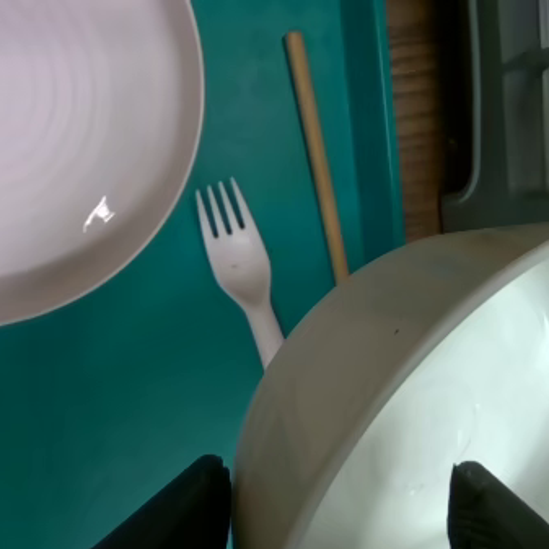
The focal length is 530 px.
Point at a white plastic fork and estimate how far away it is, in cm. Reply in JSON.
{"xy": [237, 253], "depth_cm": 23.6}
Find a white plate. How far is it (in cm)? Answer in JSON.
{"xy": [12, 106], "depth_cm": 20.2}
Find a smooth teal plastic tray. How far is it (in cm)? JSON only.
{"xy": [5, 432], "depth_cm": 22.7}
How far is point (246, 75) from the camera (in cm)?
22.8
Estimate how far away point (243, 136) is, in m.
0.23
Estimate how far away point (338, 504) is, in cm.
11.0
